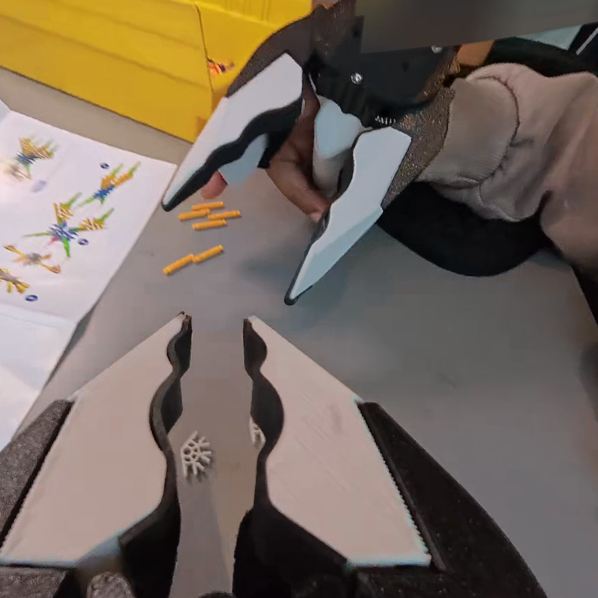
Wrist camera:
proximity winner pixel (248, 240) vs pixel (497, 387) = pixel (497, 387)
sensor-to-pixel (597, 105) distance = 0.324 metres
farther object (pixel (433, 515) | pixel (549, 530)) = pixel (549, 530)
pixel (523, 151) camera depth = 0.322 metres
